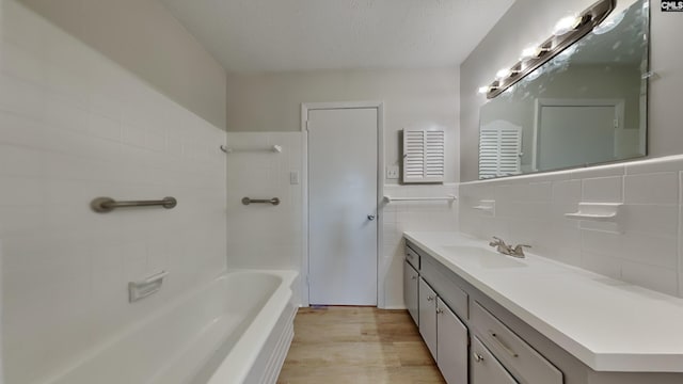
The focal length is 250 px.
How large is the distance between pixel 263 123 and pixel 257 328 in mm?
1805

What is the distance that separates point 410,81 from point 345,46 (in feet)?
2.35

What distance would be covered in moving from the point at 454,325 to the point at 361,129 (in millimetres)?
1721

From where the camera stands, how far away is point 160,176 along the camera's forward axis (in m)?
1.54

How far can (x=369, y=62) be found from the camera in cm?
225

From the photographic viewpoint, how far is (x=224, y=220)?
2.38 meters

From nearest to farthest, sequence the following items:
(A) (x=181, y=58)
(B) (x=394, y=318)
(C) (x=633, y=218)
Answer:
1. (C) (x=633, y=218)
2. (A) (x=181, y=58)
3. (B) (x=394, y=318)

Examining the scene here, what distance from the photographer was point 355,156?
2.40 meters

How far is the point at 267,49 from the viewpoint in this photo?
2.05 metres

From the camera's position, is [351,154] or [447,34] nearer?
[447,34]

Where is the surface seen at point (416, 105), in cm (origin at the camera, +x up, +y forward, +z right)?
(81, 236, 70)

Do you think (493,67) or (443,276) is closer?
(443,276)

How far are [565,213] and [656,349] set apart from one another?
0.76m

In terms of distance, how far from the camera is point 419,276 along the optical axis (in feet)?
6.18

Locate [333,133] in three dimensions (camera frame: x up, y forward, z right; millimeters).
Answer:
(550, 2408, -76)

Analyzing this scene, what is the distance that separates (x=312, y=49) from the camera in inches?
80.8

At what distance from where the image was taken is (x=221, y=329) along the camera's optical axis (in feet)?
6.14

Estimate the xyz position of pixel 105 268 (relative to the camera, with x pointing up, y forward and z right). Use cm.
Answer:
(-35, 118, -110)

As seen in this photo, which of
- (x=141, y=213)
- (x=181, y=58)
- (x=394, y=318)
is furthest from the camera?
(x=394, y=318)

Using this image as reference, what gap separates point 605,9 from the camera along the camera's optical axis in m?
1.05

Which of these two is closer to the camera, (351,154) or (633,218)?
(633,218)

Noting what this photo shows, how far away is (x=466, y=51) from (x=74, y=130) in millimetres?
2546

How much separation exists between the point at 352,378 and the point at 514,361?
3.39ft
